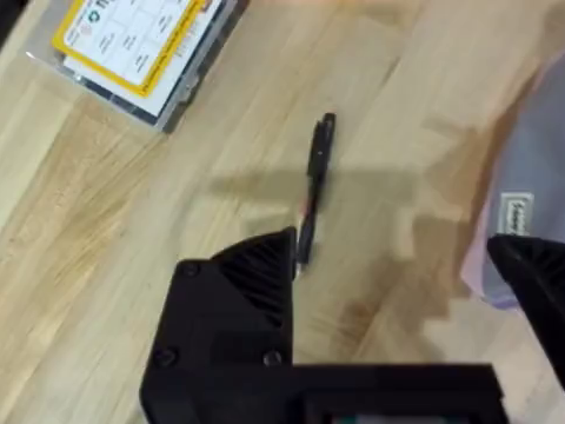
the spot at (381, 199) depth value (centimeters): 36.1
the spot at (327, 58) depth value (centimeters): 37.4
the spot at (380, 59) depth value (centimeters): 37.0
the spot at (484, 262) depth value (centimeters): 32.0
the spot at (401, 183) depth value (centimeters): 36.0
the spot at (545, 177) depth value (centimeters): 28.9
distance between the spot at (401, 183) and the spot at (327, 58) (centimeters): 12.6
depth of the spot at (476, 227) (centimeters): 35.1
